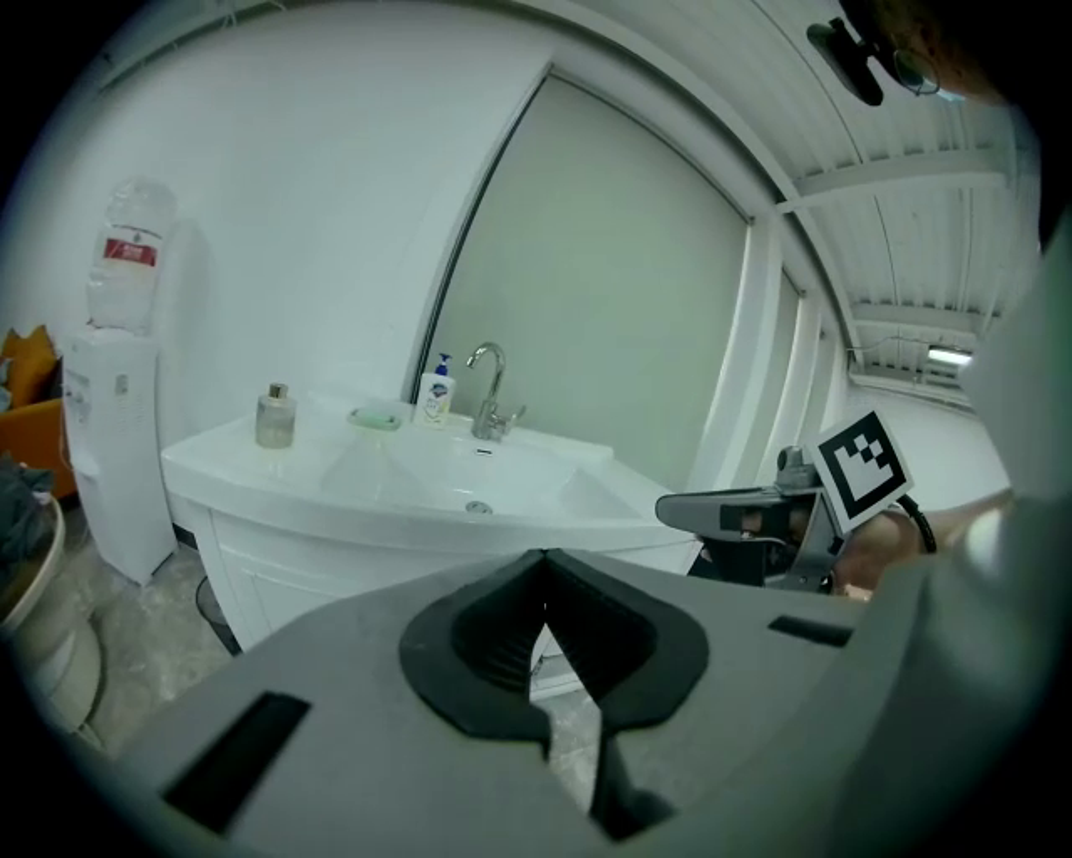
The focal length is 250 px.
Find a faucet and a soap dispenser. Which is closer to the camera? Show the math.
Faucet: at (489, 428), depth ≈ 72.2 cm
Soap dispenser: at (438, 386), depth ≈ 63.2 cm
Comparison: 63.2 < 72.2
Answer: soap dispenser
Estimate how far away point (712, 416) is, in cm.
138.8
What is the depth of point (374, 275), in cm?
57.9
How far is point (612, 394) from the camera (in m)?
1.106
